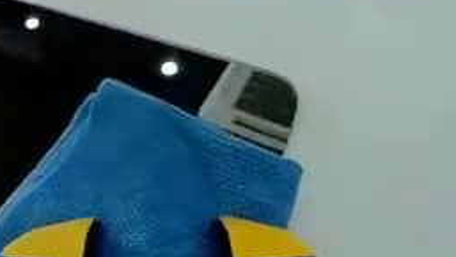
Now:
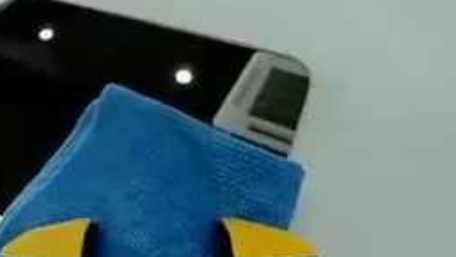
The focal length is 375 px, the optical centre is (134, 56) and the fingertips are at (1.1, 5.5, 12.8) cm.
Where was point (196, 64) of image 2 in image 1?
[180, 57]
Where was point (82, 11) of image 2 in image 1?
[58, 15]
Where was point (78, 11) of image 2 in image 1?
[55, 14]
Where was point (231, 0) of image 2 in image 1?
[216, 3]
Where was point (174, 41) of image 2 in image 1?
[154, 46]
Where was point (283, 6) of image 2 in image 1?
[270, 10]
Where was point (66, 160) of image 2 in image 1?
[63, 157]
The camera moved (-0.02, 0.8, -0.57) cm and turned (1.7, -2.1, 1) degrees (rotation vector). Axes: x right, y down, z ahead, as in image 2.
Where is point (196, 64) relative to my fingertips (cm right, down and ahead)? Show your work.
Match in image 1: (180, 57)
Lens distortion: small
Without the rotation = (180, 57) rotated by (-1.7, 2.1, -1) degrees = (194, 67)
Shift in y = 67 - 64 = 3 px, too small to triangulate
Estimated depth: about 21.2 cm
Right of the camera = (x - centre x) * depth / focal length = (196 - 134) * 21.2 / 375 = 3.5 cm
Down from the camera = (y - centre y) * depth / focal length = (64 - 56) * 21.2 / 375 = 0.5 cm
From the fingertips = (right, down, depth) - fingertips = (3.5, 0.5, 21.2) - (1.1, 5.5, 12.8) = (2.4, -5.0, 8.4) cm
Would closing now pinch that exact spot? no
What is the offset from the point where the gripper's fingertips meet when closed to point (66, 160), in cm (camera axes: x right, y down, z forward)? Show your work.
Match in image 1: (63, 157)
Lens distortion: too large to triangulate
Estimated depth: about 13.9 cm
Right of the camera: about -2.6 cm
Down from the camera: about 4.0 cm
From the fingertips = (right, down, depth) - fingertips = (-2.6, 4.0, 13.9) - (1.1, 5.5, 12.8) = (-3.7, -1.5, 1.1) cm
Would closing now pinch that exact spot? maybe
